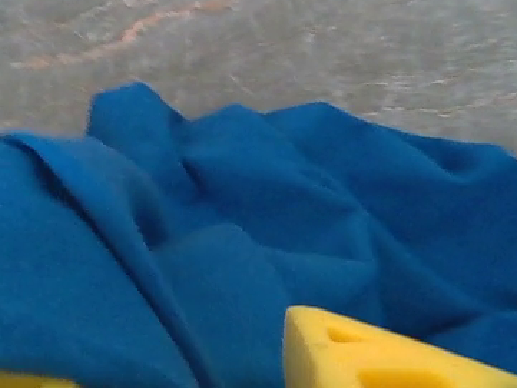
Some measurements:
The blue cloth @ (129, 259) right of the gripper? Nope
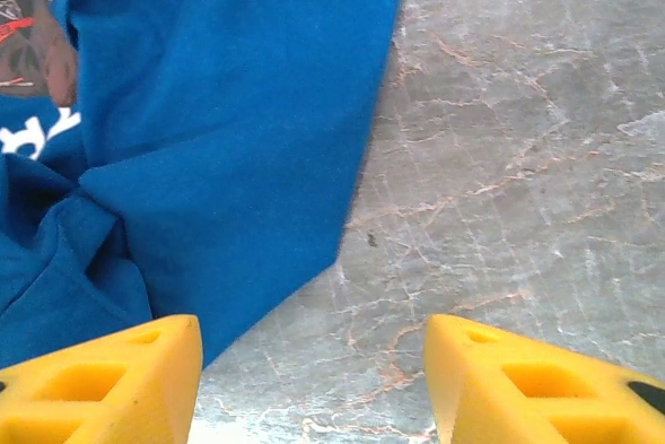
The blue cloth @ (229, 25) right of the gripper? Nope
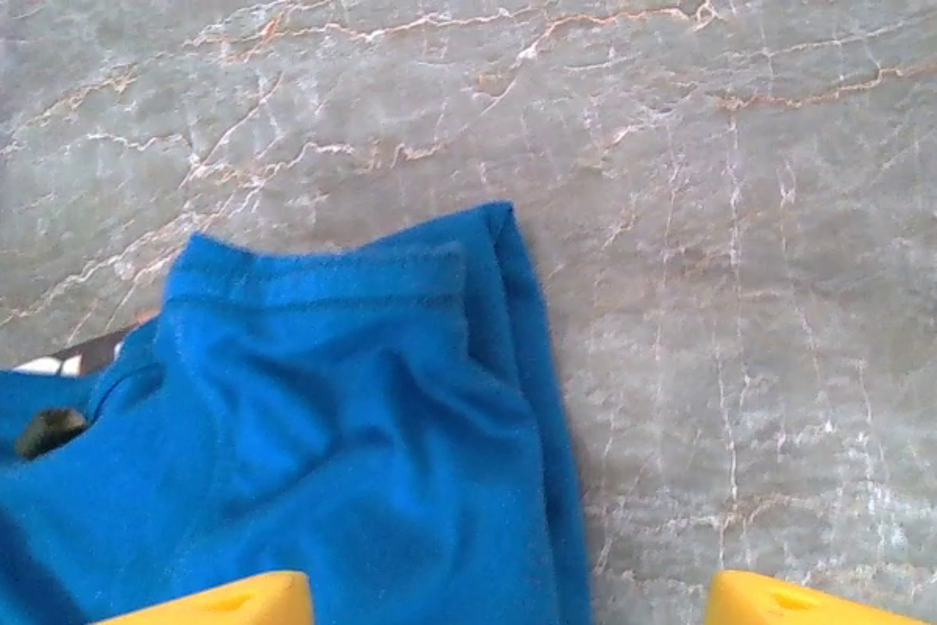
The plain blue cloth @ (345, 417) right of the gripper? Nope
